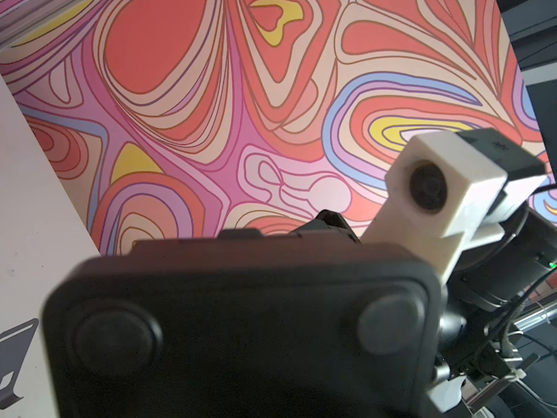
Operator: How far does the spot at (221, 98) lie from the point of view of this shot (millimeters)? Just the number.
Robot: 647
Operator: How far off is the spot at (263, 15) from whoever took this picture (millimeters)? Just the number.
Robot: 633
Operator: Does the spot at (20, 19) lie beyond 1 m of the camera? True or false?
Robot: false
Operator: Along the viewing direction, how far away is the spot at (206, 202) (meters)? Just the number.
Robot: 0.677
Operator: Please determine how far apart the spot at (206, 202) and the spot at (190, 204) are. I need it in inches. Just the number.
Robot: 1.4
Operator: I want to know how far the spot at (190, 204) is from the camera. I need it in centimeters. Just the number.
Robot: 67.4
